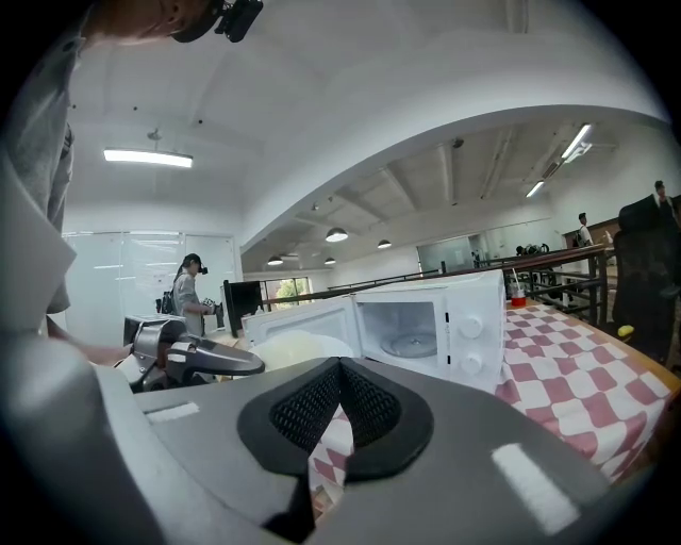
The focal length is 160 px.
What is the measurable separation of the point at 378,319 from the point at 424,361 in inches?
10.54

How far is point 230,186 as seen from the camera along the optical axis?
2795mm

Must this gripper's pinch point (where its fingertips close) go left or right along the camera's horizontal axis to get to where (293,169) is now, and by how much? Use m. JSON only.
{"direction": "left", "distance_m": 0.677}

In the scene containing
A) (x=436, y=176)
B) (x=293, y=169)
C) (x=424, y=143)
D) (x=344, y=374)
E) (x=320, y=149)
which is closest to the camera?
(x=344, y=374)

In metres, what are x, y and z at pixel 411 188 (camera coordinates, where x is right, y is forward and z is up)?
(1.998, 4.088, 2.450)

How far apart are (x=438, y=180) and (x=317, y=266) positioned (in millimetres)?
4610

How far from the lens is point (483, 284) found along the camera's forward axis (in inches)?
9.23

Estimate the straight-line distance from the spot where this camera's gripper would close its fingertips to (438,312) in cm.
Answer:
32.5

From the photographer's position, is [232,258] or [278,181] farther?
[232,258]

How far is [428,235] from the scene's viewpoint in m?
4.85

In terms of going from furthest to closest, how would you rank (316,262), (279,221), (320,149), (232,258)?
(316,262) → (232,258) → (279,221) → (320,149)

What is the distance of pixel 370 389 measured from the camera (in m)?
0.08

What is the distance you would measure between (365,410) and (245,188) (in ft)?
13.29

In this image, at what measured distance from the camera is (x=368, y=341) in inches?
22.56

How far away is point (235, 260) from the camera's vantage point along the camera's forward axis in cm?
287.1

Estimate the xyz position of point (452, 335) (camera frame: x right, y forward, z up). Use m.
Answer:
(0.234, 0.288, -0.129)

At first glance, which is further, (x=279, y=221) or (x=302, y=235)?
(x=302, y=235)

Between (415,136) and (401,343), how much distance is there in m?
1.59

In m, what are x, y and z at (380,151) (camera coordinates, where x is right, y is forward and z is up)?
(0.359, 1.254, 1.132)

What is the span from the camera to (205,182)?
2399 millimetres

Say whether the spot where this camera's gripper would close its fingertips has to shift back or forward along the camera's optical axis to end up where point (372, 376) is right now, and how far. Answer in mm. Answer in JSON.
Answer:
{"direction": "back", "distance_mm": 25}

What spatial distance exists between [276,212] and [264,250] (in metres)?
3.07

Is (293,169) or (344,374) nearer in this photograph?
(344,374)

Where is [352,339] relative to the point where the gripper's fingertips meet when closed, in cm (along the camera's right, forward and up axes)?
(4.8, 45.3, -18.1)

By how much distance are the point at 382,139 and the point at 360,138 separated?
10.63 inches

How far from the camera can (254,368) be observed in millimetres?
156

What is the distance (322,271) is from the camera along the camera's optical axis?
5769 mm
